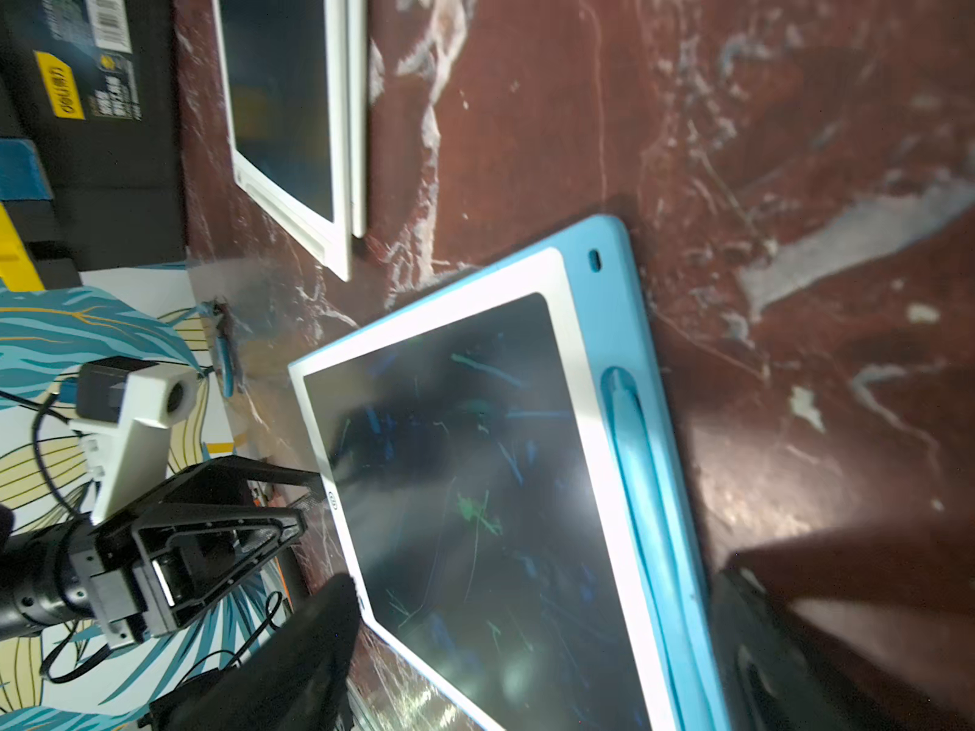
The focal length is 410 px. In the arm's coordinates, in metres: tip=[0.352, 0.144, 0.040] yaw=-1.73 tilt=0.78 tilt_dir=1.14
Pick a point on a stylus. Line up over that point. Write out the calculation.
Stylus: at (639, 474)
Spot straight below the gripper: (602, 533)
Offset right in the picture ≈ 0.011 m
Offset up in the picture ≈ 0.022 m
Picture right, in the arm's axes = (cos(yaw), sin(yaw)) = (cos(-1.73), sin(-1.73)) = (-0.159, -0.987)
Picture up, in the arm's axes = (-sin(yaw), cos(yaw)) = (0.987, -0.159)
Move = offset right × picture right + offset up × picture up = 0.011 × (-0.159, -0.987) + 0.022 × (0.987, -0.159) = (0.020, -0.014) m
Goal = tip + move = (0.352, 0.144) + (0.020, -0.014) = (0.372, 0.130) m
Length of the move = √(0.020² + (-0.014)²) = 0.024 m
Lined up before the move (within 0.02 m)? 0.024 ≥ 0.02, so no
